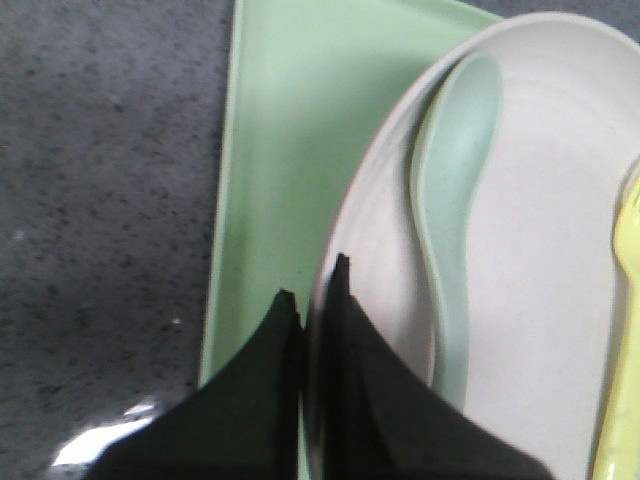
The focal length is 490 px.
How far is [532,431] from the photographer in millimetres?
190

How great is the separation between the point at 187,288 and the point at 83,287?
0.037 metres

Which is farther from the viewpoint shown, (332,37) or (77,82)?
(332,37)

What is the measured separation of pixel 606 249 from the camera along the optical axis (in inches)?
8.35

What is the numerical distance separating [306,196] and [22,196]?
0.365 ft

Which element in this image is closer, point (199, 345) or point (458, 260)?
point (458, 260)

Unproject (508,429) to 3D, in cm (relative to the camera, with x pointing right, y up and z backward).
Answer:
(7.0, -7.9, -18.5)

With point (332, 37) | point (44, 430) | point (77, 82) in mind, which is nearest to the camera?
point (44, 430)

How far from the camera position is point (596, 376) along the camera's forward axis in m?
0.206

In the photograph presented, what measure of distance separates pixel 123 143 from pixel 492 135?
0.139 metres

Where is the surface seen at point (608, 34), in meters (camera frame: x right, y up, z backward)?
(0.101, 0.064, -0.174)

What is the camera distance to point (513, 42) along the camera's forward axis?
0.542 ft

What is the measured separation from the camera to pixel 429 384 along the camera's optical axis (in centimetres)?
16.2

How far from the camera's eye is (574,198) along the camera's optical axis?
20.3cm

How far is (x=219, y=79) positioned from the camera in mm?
216

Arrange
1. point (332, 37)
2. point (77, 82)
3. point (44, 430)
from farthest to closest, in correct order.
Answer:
point (332, 37), point (77, 82), point (44, 430)

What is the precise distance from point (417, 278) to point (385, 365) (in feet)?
0.255

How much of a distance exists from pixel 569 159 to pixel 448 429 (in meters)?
0.167

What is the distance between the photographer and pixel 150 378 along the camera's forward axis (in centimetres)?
18.6

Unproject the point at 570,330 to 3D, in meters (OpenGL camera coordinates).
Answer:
(0.101, -0.046, -0.200)

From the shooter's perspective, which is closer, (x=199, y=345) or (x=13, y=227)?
(x=13, y=227)

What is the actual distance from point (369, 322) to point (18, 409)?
0.135 metres

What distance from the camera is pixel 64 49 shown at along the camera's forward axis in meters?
0.189
